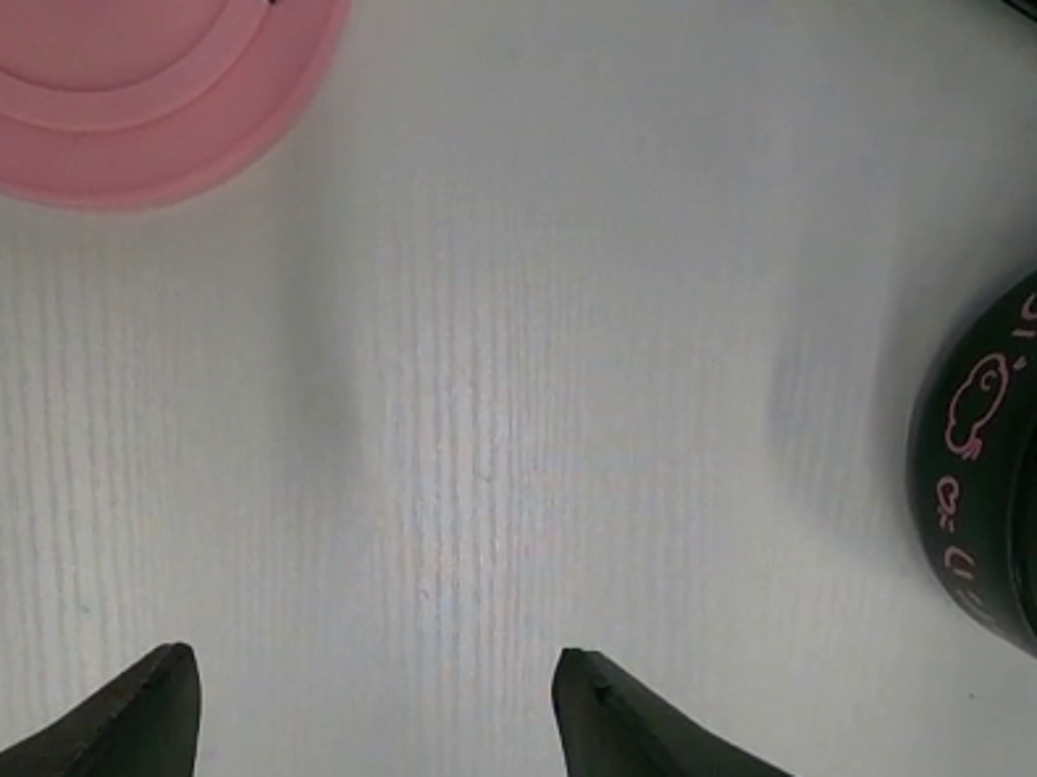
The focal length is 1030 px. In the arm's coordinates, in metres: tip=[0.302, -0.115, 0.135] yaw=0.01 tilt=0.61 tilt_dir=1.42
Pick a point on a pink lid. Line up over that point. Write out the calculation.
Pink lid: pixel (69, 24)
Spot straight below the gripper: (334, 496)
Gap right in the picture ≈ -0.058 m
Gap up in the picture ≈ 0.108 m
Picture right, in the arm's axes = (cos(yaw), sin(yaw)) = (cos(0.01), sin(0.01)) = (1.000, 0.010)
Picture up, in the arm's axes = (-sin(yaw), cos(yaw)) = (-0.010, 1.000)
Move = gap right × picture right + gap up × picture up = -0.058 × (1.000, 0.010) + 0.108 × (-0.010, 1.000) = (-0.059, 0.107) m
Target = tip + move = (0.302, -0.115) + (-0.059, 0.107) = (0.243, -0.008) m
Distance to move = √((-0.059)² + 0.107²) = 0.122 m
Already lined up (within 0.02 m)? 0.122 ≥ 0.02, so no
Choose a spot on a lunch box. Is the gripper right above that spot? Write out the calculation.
Lunch box: pixel (1025, 497)
Spot straight below the gripper: (334, 496)
Gap right in the picture ≈ 0.158 m
Gap up in the picture ≈ 0.009 m
Picture right, in the arm's axes = (cos(yaw), sin(yaw)) = (cos(0.01), sin(0.01)) = (1.000, 0.010)
Picture up, in the arm's axes = (-sin(yaw), cos(yaw)) = (-0.010, 1.000)
Move = gap right × picture right + gap up × picture up = 0.158 × (1.000, 0.010) + 0.009 × (-0.010, 1.000) = (0.158, 0.011) m
Target = tip + move = (0.302, -0.115) + (0.158, 0.011) = (0.460, -0.104) m
Distance to move = √(0.158² + 0.011²) = 0.158 m
Lined up (within 0.02 m)? 0.158 ≥ 0.02, so no
